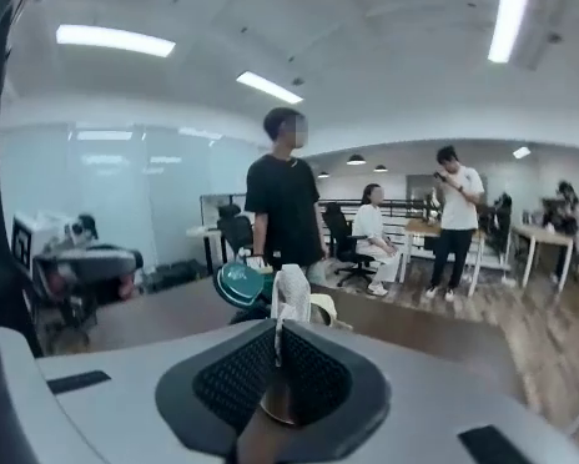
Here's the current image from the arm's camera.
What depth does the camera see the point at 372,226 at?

about 6.8 ft

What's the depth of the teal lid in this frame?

about 1.0 ft

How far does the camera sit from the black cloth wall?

I can't find the black cloth wall in this picture.

